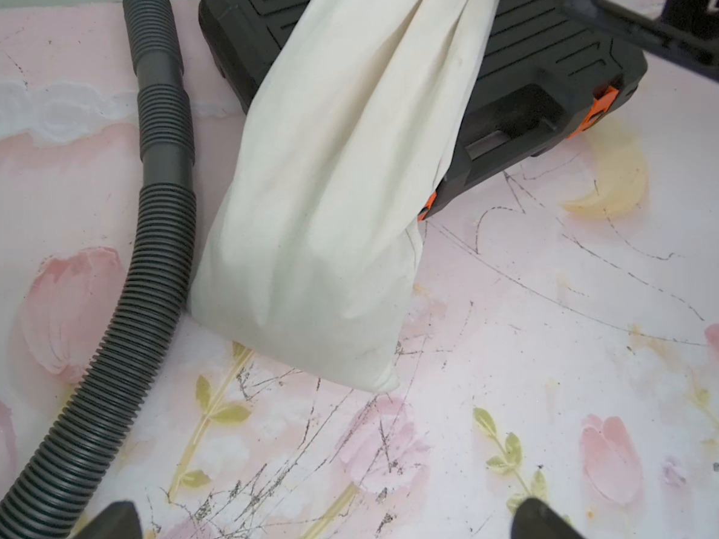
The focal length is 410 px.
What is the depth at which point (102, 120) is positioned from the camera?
38.4cm

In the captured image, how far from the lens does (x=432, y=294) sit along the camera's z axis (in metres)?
0.382

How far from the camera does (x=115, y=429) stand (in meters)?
0.260

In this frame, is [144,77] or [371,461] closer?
[371,461]

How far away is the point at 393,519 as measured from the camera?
1.000 feet

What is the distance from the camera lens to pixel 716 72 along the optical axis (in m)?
0.173

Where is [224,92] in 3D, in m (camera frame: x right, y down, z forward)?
(-0.142, -0.171, 0.422)

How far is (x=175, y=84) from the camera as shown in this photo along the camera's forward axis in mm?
369

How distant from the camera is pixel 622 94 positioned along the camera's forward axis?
44.1cm

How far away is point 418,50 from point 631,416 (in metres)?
0.344

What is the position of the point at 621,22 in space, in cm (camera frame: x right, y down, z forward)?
(10.7, -9.4, 18.3)

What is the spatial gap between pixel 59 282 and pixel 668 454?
1.762 ft

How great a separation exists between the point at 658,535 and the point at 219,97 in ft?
1.763

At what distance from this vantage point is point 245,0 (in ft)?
1.195

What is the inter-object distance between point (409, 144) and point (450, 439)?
22.6cm

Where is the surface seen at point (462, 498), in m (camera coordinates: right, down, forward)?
(0.079, 0.170, 0.320)

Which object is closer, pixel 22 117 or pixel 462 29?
pixel 462 29

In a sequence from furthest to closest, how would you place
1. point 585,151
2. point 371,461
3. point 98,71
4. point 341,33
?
point 585,151
point 98,71
point 371,461
point 341,33

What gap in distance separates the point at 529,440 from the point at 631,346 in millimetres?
139

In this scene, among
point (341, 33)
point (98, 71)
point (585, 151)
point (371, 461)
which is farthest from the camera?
point (585, 151)

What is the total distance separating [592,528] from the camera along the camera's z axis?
1.090 ft

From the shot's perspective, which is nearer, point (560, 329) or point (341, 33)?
point (341, 33)

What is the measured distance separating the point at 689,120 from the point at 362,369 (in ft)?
1.683
